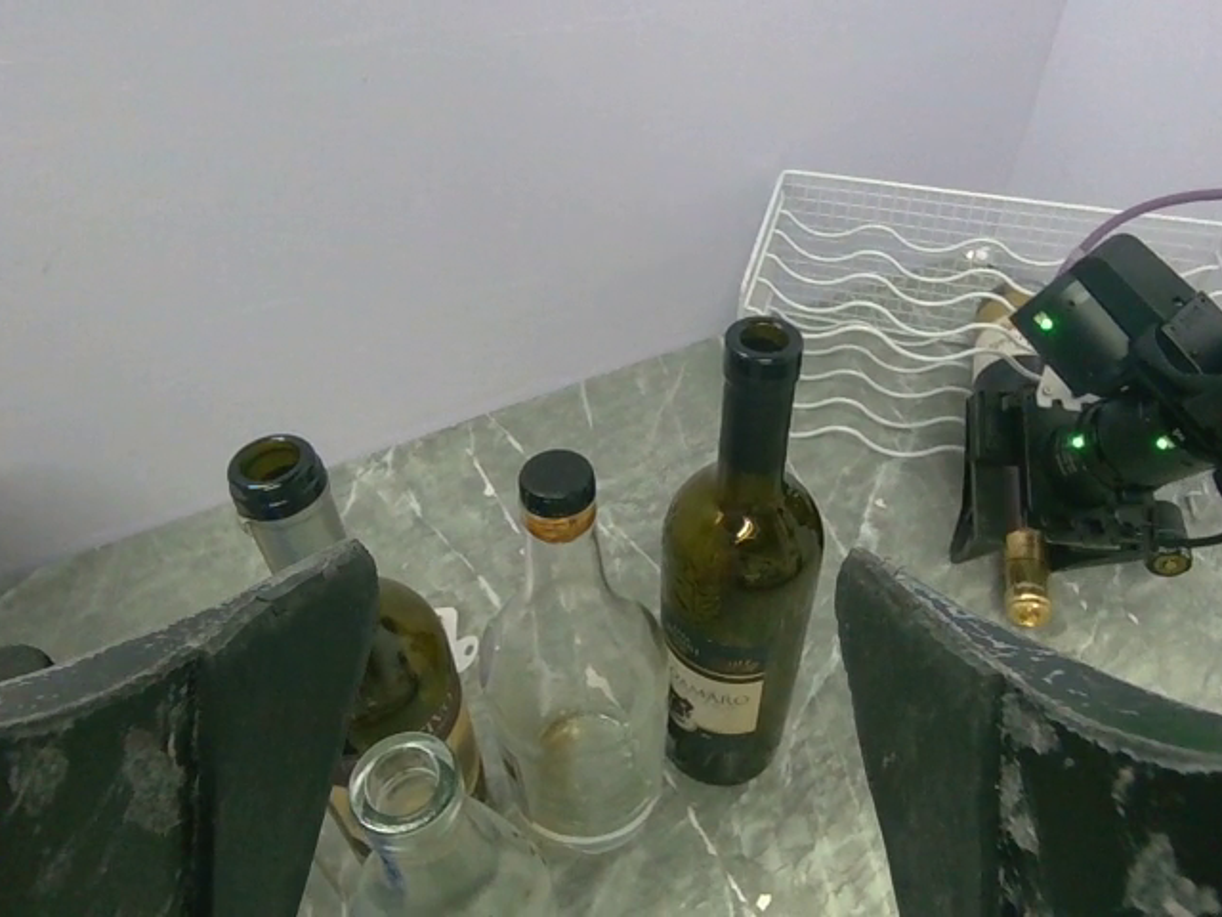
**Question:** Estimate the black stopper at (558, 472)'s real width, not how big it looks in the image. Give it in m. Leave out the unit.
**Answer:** 0.028

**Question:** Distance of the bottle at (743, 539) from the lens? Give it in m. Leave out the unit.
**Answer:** 0.352

